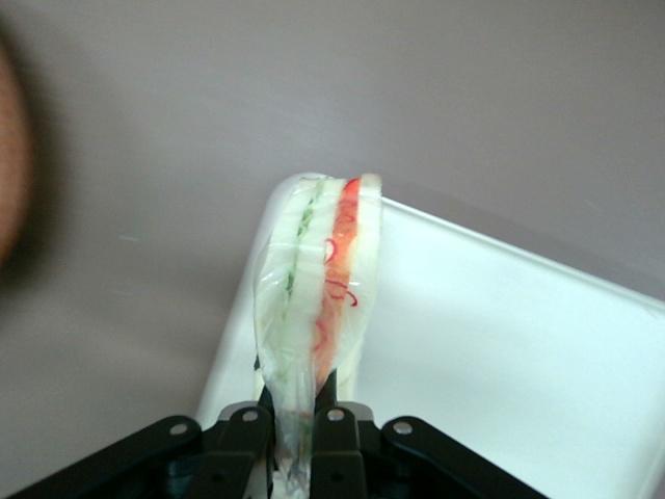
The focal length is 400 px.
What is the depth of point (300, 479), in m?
0.121
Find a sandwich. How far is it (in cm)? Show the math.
Location: (316, 301)
Edges: (255, 330), (361, 339)
Size in the image = sqrt((361 - 255)^2 + (339 - 330)^2) = 106 px
Actual size ≈ 3.8 cm
Depth = focal length * actual size / size in the image = 400 * 3.8 / 106 = 14.3 cm
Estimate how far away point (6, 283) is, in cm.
29.8
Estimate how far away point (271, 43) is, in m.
0.293
